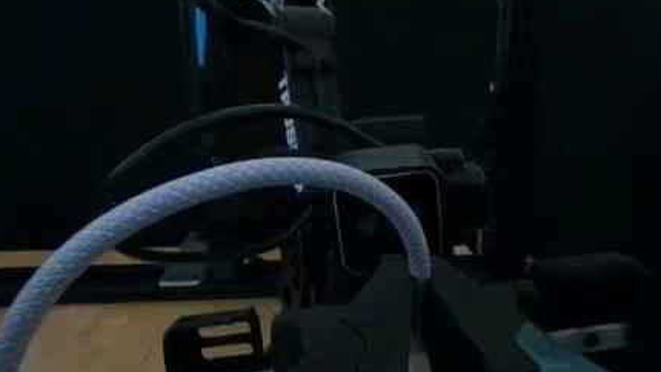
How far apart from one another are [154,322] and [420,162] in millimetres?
387

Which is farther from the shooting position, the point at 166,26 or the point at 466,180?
the point at 166,26

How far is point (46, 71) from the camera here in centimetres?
105.1

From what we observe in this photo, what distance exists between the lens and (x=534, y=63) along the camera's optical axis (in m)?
0.578

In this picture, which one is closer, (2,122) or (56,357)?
(56,357)

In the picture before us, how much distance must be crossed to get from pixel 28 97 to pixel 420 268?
117.3cm

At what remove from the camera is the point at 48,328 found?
1.581ft

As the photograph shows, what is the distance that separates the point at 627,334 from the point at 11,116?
3.910 feet

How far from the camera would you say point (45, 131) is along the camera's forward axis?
107.8cm

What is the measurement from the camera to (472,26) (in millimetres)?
985

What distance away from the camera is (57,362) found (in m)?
0.435

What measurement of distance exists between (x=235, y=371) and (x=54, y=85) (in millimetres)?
1051

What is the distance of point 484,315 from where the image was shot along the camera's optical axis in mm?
73

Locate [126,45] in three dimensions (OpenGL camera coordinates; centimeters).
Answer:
(-41.6, 28.9, -105.3)

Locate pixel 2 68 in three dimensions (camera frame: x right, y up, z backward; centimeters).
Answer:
(-65.9, 23.7, -104.6)

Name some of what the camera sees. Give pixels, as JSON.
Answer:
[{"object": "thin whitish cable", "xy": [171, 195]}]

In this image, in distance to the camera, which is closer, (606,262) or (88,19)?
(606,262)

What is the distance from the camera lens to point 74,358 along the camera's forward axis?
0.436 m
